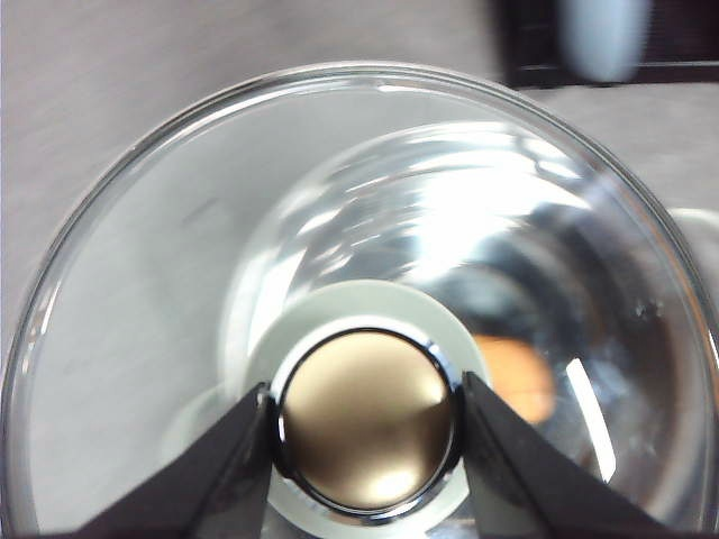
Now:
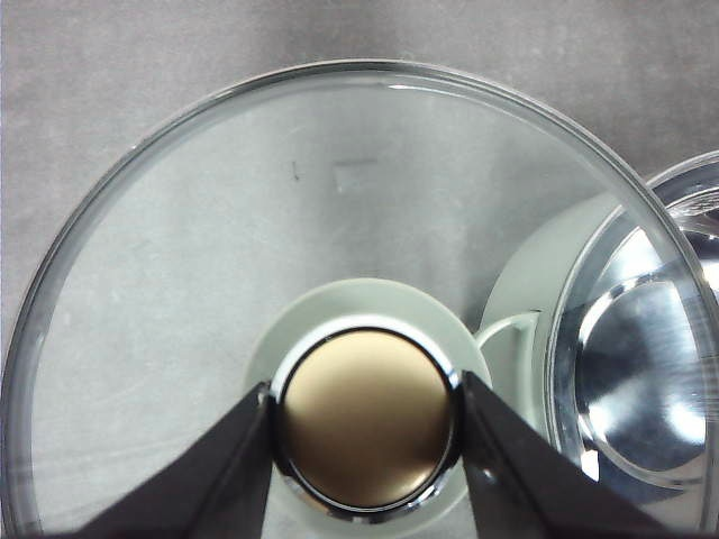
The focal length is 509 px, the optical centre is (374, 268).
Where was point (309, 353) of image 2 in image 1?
moved
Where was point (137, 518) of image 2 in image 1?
on the gripper
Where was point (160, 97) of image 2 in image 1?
out of view
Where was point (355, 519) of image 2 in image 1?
moved
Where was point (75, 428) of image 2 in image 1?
out of view
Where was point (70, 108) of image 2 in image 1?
out of view
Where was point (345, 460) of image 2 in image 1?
on the gripper
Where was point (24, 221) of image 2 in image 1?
out of view
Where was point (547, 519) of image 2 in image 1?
on the gripper
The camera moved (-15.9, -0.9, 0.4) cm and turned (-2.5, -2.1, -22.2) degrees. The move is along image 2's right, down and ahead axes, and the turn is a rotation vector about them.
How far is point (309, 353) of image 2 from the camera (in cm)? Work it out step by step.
Same point in image 1: it moved, so can't triangulate
Estimated depth ~ 9.8 cm
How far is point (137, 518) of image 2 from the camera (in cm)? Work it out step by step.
Same point in image 1: it moves with the camera, so can't triangulate
Estimated depth ~ 6.3 cm
